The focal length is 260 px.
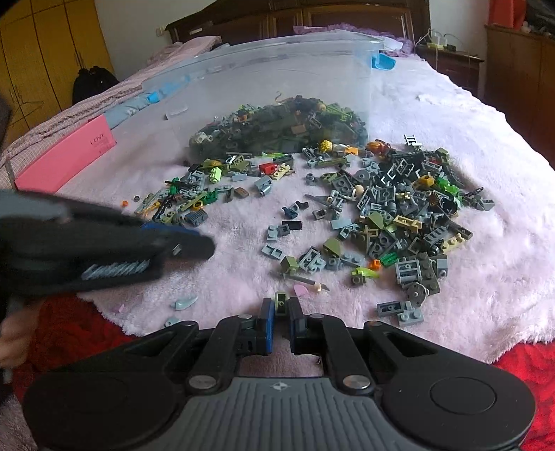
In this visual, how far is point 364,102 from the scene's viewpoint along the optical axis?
0.842ft

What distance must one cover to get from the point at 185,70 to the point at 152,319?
24.6 centimetres

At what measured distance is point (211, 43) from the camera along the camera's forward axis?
151.7cm

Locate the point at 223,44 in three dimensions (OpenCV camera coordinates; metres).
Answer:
(-0.413, -1.403, 1.639)

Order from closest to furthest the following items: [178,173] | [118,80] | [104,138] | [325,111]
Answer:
1. [325,111]
2. [178,173]
3. [104,138]
4. [118,80]

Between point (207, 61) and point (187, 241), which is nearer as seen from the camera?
point (187, 241)

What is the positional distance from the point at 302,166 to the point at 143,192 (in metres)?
0.204

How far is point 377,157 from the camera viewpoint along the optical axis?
0.907ft

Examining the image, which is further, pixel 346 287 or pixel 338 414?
pixel 346 287

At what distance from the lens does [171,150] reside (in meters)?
0.400

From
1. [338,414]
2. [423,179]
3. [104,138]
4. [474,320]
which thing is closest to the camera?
[338,414]

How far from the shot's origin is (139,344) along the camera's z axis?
0.221 feet

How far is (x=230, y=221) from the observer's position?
0.229 metres

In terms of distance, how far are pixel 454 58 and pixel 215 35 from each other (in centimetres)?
172.2

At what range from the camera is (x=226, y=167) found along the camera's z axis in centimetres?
28.7

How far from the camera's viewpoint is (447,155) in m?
0.241

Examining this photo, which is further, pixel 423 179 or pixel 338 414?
pixel 423 179

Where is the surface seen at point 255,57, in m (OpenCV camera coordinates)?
(-0.022, -0.170, 0.225)

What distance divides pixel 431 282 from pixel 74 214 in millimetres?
228

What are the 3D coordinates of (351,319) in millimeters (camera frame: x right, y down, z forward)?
(44, 56, 146)

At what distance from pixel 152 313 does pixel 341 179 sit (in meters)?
0.201

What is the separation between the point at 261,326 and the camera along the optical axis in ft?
0.321

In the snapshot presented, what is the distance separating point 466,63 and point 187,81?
1747 mm
